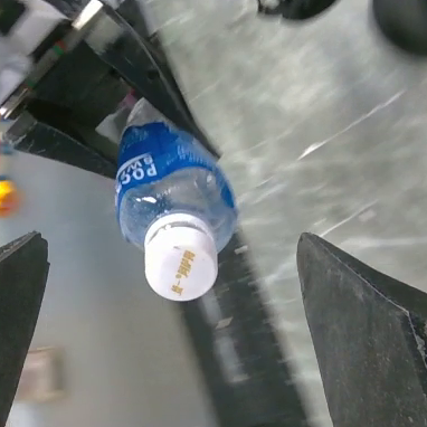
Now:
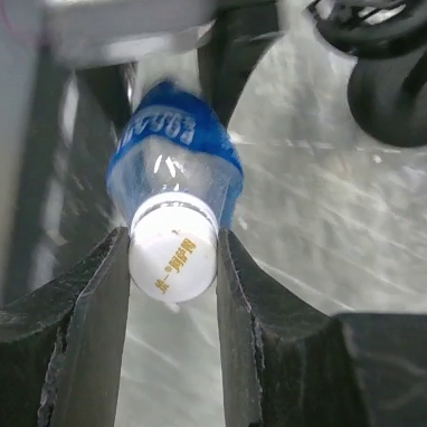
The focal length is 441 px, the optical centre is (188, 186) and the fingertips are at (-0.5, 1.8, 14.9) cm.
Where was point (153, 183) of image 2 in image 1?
[148, 219]
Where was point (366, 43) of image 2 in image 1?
out of view
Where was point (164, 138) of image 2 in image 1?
[137, 182]
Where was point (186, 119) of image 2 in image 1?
[143, 157]
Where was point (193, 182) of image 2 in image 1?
[177, 202]
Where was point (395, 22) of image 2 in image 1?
out of view
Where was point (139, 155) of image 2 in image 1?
[128, 206]
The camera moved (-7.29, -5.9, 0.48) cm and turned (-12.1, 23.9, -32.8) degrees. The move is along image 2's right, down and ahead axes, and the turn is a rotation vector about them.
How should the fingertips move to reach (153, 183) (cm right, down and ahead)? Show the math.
In image 1: (148, 219)
Lens distortion: small
Corrected for the turn = (148, 219) rotated by (12.1, -23.9, 32.8) degrees = (-34, 38)
Shift in x = -34 - 153 = -187 px
Pixels from centre = -34 - 188 = -222 px
Depth = (focal length · move right - pixels from centre · move ahead) / shift = (441 · (-7.29) - (-222) · 0.48) / (-187) = (-3214.89 - (-106.56)) / (-187) = -3108.33 / (-187) = 16.6 cm
Right of the camera = (x - centre x) · depth / focal length = (153 - 188) · 16.6 / 441 = -1.3 cm
Down from the camera = (y - centre y) · depth / focal length = (183 - 186) · 16.6 / 441 = -0.1 cm
Offset = (right, down, depth) - fingertips = (-1.3, -0.1, 16.6) - (-0.5, 1.8, 14.9) = (-0.8, -1.9, 1.7) cm
Between the fingers? no
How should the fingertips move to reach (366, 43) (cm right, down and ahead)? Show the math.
In image 1: out of view, so can't triangulate
Estimated depth ≈ 27.4 cm
Right of the camera ≈ 11.2 cm
Down from the camera ≈ -9.0 cm
Offset = (right, down, depth) - fingertips = (11.2, -9.0, 27.4) - (-0.5, 1.8, 14.9) = (11.7, -10.8, 12.5) cm
Between the fingers? no
